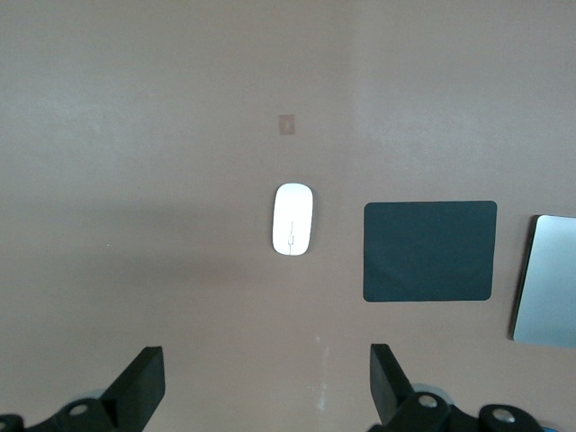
Q: How much more must the gripper move forward for its fingers to be level with the white mouse at x=292, y=204 in cm? No need to be exact.
A: About 38cm.
Q: Test item: indicate whether the white mouse at x=292, y=204 is located left or right of the gripper.
A: Right.
